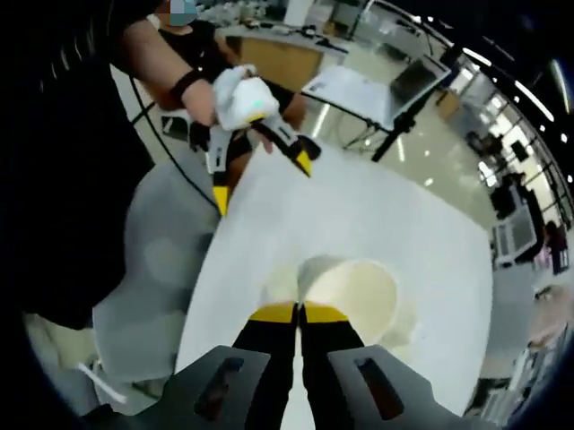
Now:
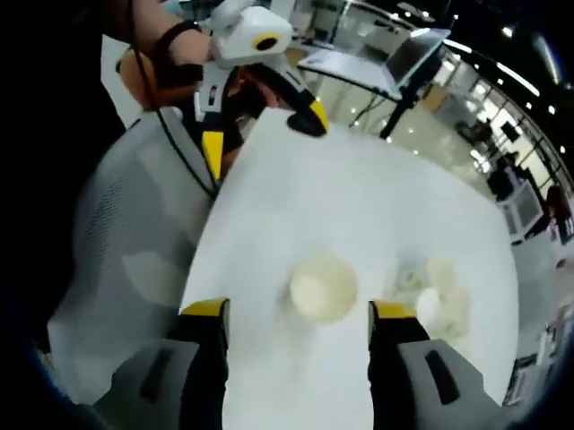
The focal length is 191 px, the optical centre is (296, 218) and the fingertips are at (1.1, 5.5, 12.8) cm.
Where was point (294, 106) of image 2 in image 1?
[286, 154]
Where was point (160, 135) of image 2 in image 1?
[176, 172]
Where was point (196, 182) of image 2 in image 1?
[204, 199]
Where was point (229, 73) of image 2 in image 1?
[231, 134]
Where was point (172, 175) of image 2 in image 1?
[186, 197]
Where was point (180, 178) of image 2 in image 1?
[192, 197]
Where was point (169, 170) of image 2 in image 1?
[184, 192]
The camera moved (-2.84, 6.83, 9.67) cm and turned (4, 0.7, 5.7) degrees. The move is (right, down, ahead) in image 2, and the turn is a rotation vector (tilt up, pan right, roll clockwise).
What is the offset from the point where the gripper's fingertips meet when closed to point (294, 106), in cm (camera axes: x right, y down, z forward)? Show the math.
Same point in image 1: (286, 154)
Lens distortion: too large to triangulate
Depth ≈ 22.2 cm
Right of the camera ≈ -0.3 cm
Down from the camera ≈ -14.9 cm
Offset = (right, down, depth) − fingertips = (-0.3, -14.9, 22.2) − (1.1, 5.5, 12.8) = (-1.4, -20.4, 9.4) cm
Between the fingers? no
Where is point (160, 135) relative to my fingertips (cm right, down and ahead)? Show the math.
Same point in image 1: (176, 172)
Lens distortion: too large to triangulate
Depth ≈ 18.2 cm
Right of the camera ≈ -17.4 cm
Down from the camera ≈ -10.6 cm
Offset = (right, down, depth) − fingertips = (-17.4, -10.6, 18.2) − (1.1, 5.5, 12.8) = (-18.5, -16.1, 5.4) cm
Between the fingers? no
